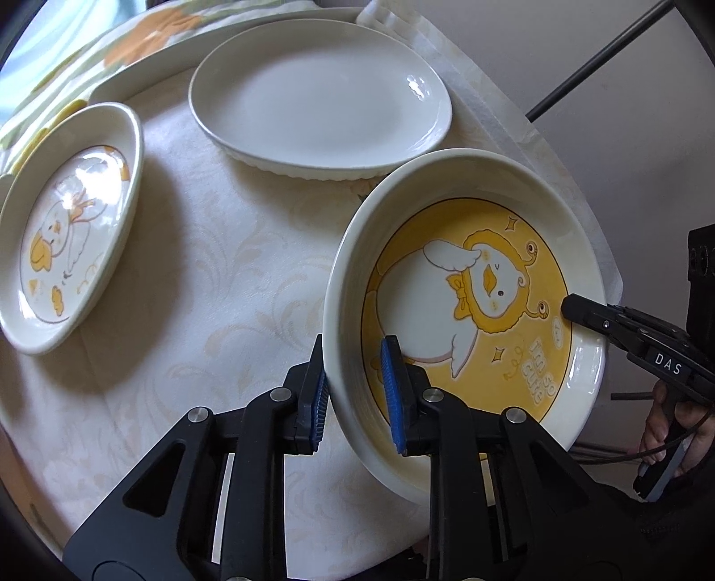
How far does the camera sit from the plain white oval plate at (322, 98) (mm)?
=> Looks like 168 mm.
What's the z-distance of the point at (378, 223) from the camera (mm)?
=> 121 mm, roughly.
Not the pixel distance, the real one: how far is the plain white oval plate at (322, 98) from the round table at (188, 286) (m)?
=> 0.153 m or so.
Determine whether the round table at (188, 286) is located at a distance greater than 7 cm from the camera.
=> Yes
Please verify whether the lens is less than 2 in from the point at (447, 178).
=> No
